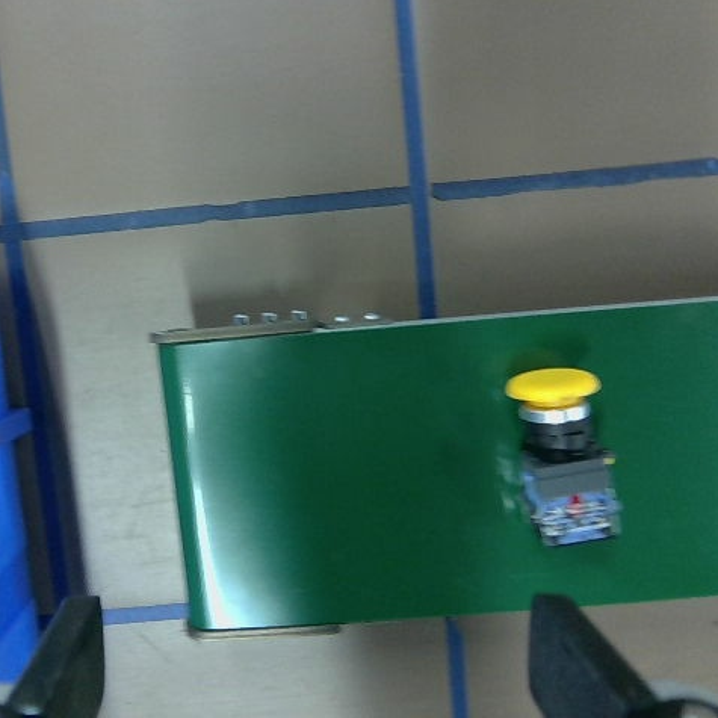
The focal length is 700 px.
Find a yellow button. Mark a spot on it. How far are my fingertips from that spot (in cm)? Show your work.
Where the fingertips would meet: pixel (322, 609), depth ≈ 16.0 cm
Yellow button: pixel (544, 389), depth ≈ 33.2 cm
Forward = object depth - fingertip depth = 33.2 - 16.0 = 17.2 cm
Right of the fingertips ≈ 11.9 cm
Down from the fingertips ≈ -4.3 cm
Total distance = sqrt(forward^2 + right^2 + down^2) = sqrt(17.2^2 + 11.9^2 + (-4.3)^2) = 21.4 cm
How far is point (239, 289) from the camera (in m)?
0.411
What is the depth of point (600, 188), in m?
0.400
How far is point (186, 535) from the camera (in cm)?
35.9
